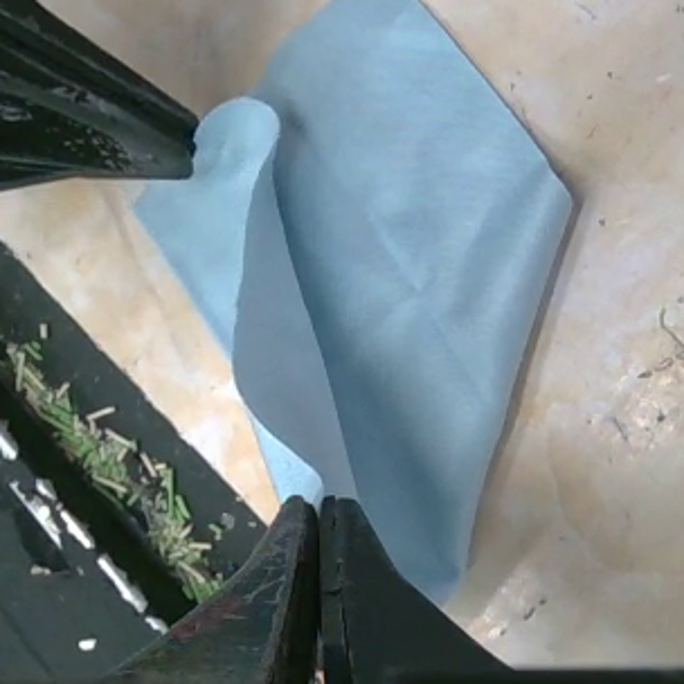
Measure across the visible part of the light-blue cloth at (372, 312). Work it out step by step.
Real size ≈ 7.6 cm
Edge pixels: (253, 412), (548, 166)
Size in the image = √((548 − 253)² + (412 − 166)²) = 384 px
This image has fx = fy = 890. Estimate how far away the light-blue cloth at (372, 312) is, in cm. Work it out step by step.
Distance = focal length × real size ÷ size in the image = 890 × 7.6 ÷ 384 = 17.6 cm
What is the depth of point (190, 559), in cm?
24.3
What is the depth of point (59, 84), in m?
0.17
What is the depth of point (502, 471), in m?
0.18
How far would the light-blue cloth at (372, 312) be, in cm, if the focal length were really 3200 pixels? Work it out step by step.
Distance = focal length × real size ÷ size in the image = 3200 × 7.6 ÷ 384 = 63.3 cm
